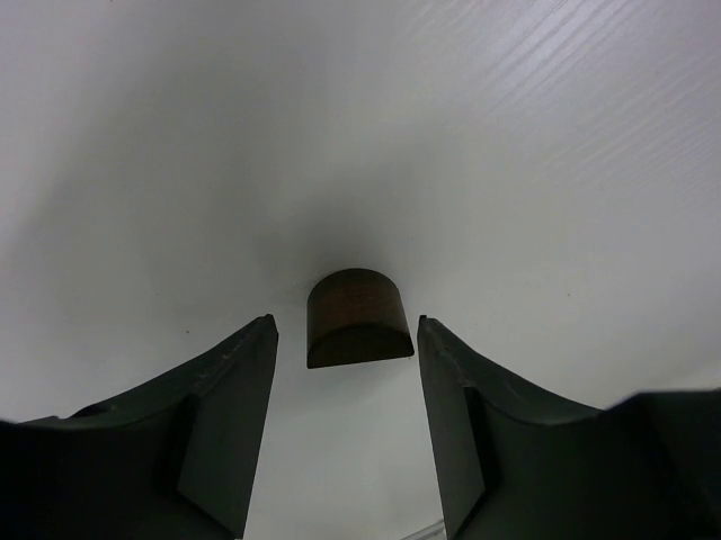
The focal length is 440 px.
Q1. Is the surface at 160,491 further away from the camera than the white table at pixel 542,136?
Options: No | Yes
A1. No

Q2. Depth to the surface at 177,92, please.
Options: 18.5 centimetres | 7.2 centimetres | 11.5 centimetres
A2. 11.5 centimetres

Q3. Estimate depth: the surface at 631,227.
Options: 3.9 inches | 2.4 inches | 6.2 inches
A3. 6.2 inches

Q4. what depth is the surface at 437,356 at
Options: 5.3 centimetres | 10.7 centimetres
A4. 10.7 centimetres

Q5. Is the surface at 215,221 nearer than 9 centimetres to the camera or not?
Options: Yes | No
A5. No

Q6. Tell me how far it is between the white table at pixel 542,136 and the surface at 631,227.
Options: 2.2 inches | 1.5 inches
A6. 2.2 inches

